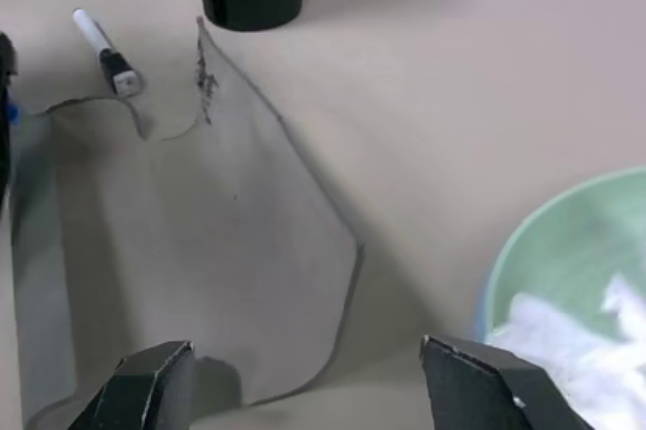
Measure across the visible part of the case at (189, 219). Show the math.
Actual size ≈ 9.6 cm
Edge pixels: (13, 259), (324, 190)
Size in pixels = √((324 − 13)² + (259 − 190)²) = 319 px
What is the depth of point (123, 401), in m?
0.075
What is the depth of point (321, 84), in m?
0.301
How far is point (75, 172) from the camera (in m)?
0.249
